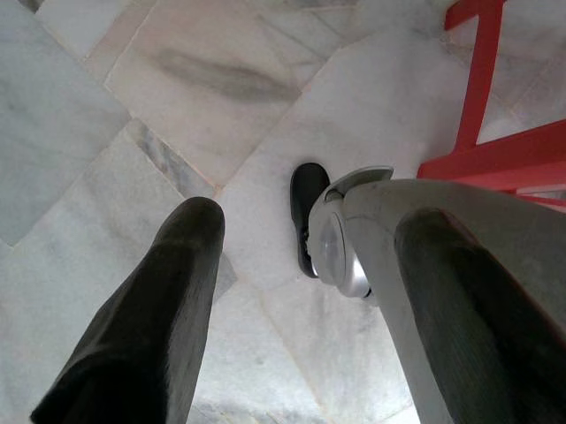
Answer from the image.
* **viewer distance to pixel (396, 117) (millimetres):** 627
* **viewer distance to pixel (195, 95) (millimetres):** 623
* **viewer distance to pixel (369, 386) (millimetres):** 661
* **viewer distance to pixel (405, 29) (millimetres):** 617
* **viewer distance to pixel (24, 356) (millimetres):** 657
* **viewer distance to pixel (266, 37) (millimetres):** 617
